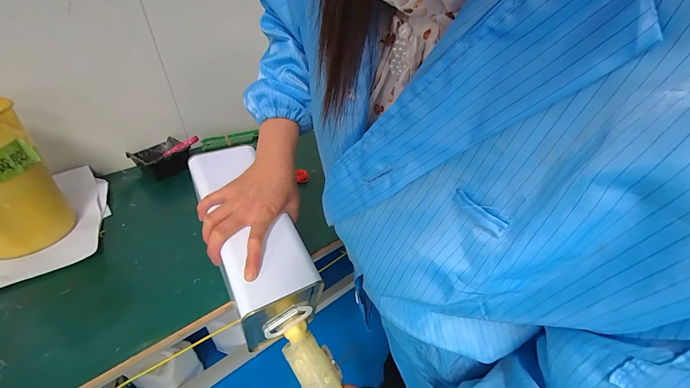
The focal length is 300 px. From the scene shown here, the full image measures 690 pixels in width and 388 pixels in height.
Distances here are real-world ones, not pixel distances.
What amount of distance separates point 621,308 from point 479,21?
0.442 ft

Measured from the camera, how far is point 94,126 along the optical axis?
2.591ft

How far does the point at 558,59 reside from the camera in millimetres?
123

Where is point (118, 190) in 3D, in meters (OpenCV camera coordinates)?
(-0.559, -0.010, 0.747)

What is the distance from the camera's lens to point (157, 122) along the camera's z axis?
96.4cm

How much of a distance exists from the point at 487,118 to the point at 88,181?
92.9 centimetres

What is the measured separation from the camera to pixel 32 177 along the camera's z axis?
1.822 ft

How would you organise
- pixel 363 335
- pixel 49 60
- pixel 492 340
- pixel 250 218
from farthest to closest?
pixel 363 335
pixel 49 60
pixel 250 218
pixel 492 340

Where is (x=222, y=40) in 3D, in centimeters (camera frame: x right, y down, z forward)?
(-39.9, -49.9, 98.8)

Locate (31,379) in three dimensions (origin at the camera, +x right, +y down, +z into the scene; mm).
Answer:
(-414, 245, 400)

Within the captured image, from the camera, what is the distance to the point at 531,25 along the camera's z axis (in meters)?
0.120

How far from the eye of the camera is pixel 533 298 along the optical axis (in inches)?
6.42

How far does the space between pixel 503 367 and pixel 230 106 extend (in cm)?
106.3

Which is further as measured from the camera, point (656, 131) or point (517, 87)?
point (517, 87)

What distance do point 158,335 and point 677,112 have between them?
0.569 m

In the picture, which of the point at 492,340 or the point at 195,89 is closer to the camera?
the point at 492,340

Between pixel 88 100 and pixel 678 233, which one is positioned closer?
pixel 678 233

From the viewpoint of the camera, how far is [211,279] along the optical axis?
20.74 inches

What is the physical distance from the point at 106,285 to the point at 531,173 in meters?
0.662

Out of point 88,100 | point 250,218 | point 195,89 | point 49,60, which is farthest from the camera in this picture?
point 195,89

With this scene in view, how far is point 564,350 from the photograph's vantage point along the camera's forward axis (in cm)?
18.1

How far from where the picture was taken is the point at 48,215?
596 millimetres

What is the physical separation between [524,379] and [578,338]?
8.4cm
